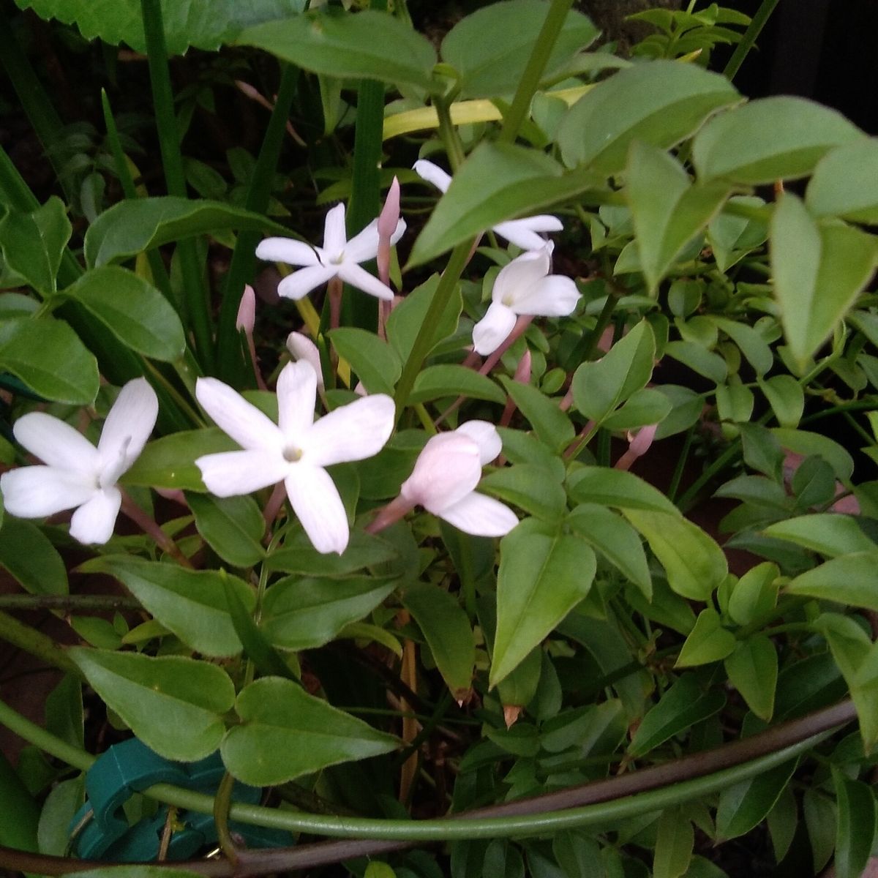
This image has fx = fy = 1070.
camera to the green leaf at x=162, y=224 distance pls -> 19.0 cm
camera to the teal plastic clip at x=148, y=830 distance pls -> 20.3 cm
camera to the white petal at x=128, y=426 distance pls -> 18.6 cm
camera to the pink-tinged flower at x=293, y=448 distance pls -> 18.5 cm
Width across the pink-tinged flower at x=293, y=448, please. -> 3.1 cm
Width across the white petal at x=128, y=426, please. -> 0.8 cm
